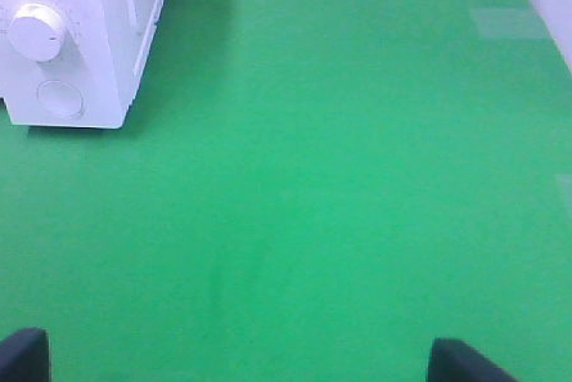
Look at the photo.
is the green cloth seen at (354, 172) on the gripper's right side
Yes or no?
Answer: yes
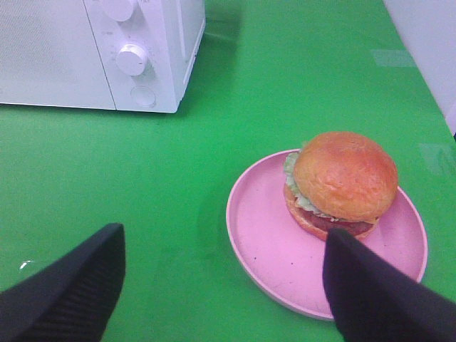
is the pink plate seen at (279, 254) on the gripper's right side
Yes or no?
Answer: yes
